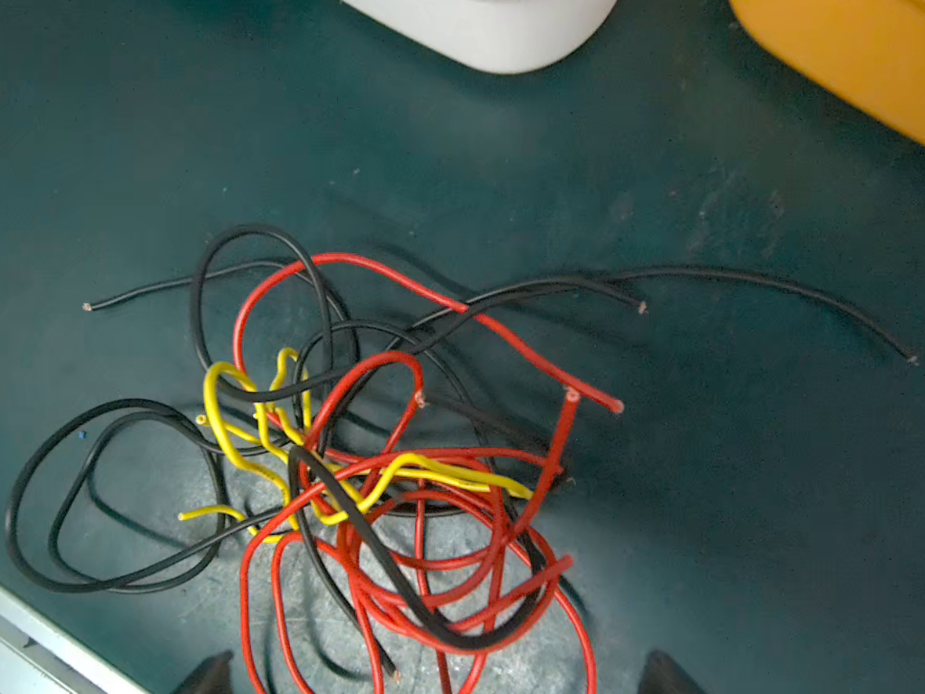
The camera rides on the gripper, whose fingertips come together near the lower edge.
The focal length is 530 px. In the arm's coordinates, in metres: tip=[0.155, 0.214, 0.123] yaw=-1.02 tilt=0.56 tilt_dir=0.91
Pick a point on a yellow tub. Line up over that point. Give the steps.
Yellow tub: pixel (888, 12)
Where the gripper would land: (480, 568)
Gap right in the picture: about 0.110 m
Gap up in the picture: about 0.143 m
Picture right, in the arm's axes = (cos(yaw), sin(yaw)) = (cos(-1.02), sin(-1.02)) = (0.523, -0.852)
Picture up, in the arm's axes = (-sin(yaw), cos(yaw)) = (0.852, 0.523)
Move = gap right * picture right + gap up * picture up = 0.110 * (0.523, -0.852) + 0.143 * (0.852, 0.523) = (0.179, -0.019) m
Target = tip + move = (0.155, 0.214) + (0.179, -0.019) = (0.334, 0.195) m
Length of the move = sqrt(0.179^2 + (-0.019)^2) = 0.180 m
Already lined up (within 0.02 m)? 0.180 >= 0.02, so no
